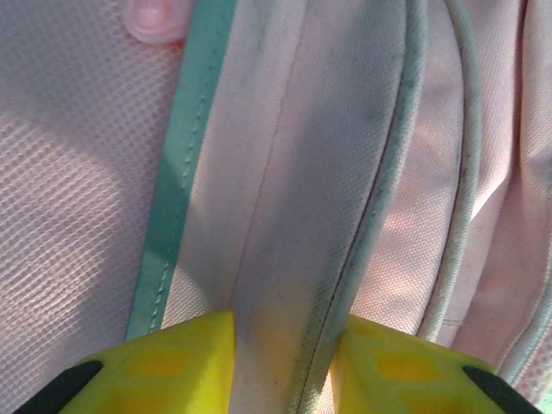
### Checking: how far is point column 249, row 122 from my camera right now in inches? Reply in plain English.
Measured from the camera, point column 249, row 122 is 3.1 inches away.

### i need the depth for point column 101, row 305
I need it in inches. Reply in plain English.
In camera coordinates, point column 101, row 305 has a depth of 3.4 inches.

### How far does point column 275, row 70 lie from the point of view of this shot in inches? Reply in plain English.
Point column 275, row 70 sits 3.0 inches from the camera.

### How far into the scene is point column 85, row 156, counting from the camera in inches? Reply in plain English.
Along the camera's viewing axis, point column 85, row 156 is 3.1 inches out.

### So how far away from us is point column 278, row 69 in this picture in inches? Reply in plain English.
Point column 278, row 69 lies at roughly 3.0 inches from the camera.

